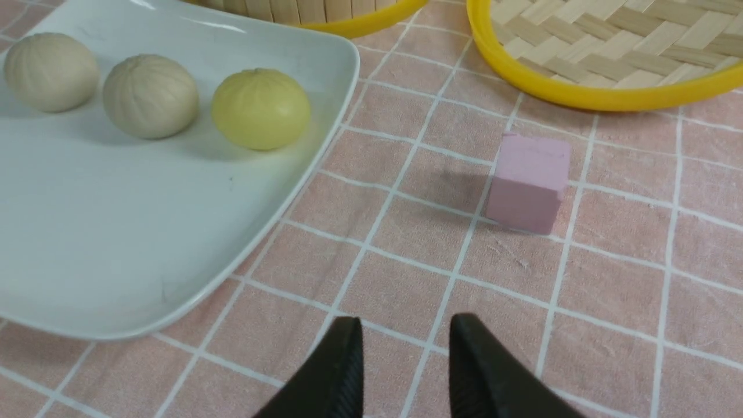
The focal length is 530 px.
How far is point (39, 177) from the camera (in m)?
0.303
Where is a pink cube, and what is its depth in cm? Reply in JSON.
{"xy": [530, 180], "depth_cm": 25.4}
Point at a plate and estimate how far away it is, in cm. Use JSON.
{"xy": [137, 216], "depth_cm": 28.5}
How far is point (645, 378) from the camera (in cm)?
22.9
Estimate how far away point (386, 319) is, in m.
0.250
